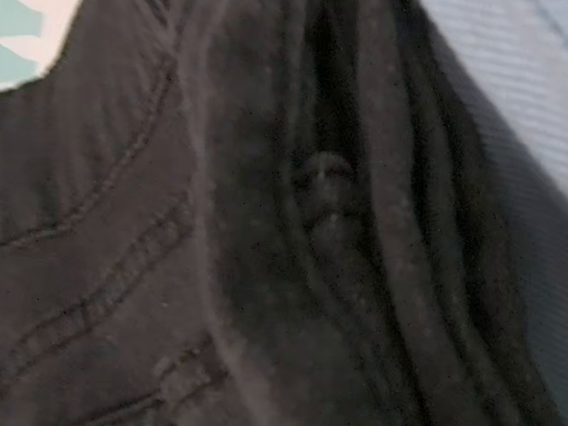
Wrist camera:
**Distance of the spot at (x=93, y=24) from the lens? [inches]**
Estimated at 7.7 inches.

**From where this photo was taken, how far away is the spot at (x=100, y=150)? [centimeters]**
Roughly 19.7 centimeters from the viewpoint.

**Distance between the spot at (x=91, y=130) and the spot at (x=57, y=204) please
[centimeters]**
Straight line: 2.6 centimeters.

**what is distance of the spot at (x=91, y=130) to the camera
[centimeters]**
Its depth is about 20.1 centimeters.

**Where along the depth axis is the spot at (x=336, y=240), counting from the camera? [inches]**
Roughly 3.5 inches from the viewpoint.

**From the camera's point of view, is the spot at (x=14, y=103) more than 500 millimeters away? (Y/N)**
N

